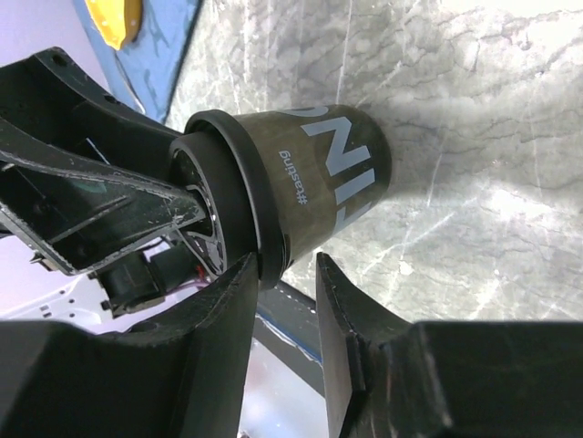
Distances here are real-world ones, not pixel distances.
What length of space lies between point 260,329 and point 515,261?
0.358 metres

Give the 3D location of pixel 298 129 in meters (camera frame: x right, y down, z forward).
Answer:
(0.000, -0.041, 0.166)

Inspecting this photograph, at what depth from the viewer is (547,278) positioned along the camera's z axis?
0.522 feet

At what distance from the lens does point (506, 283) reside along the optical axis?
0.175 metres

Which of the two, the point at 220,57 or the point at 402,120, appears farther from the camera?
the point at 220,57

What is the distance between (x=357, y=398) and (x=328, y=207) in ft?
0.376

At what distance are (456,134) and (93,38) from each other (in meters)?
0.661

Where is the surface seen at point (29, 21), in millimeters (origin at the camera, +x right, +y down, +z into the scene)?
(-476, -345, 628)

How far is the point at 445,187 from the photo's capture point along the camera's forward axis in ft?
0.601

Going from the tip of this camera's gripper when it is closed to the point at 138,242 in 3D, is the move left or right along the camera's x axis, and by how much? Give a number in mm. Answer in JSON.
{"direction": "left", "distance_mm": 78}

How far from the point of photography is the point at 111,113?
0.203 m

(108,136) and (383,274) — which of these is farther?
(383,274)

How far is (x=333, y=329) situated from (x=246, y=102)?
0.264 metres

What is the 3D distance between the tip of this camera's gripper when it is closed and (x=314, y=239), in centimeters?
2.4

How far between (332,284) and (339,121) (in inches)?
4.22

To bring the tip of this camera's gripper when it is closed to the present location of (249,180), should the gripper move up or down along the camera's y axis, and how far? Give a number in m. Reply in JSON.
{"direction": "up", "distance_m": 0.033}

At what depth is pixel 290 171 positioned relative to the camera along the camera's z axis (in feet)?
0.501

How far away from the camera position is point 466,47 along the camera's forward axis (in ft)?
0.497

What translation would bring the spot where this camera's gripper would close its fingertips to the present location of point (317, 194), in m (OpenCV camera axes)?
(0.014, -0.028, 0.011)

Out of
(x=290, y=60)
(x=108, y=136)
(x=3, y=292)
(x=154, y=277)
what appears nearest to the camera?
(x=108, y=136)

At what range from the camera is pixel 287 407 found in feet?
1.647

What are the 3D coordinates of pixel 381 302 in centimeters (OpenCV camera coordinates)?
(6.0, 6.2, 25.9)

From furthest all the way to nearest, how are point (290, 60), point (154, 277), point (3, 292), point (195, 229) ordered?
point (3, 292), point (154, 277), point (290, 60), point (195, 229)

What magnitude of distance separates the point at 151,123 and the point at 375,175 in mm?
132

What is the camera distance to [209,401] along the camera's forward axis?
0.249 ft

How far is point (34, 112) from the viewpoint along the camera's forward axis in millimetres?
195

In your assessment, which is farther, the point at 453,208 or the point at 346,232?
the point at 346,232
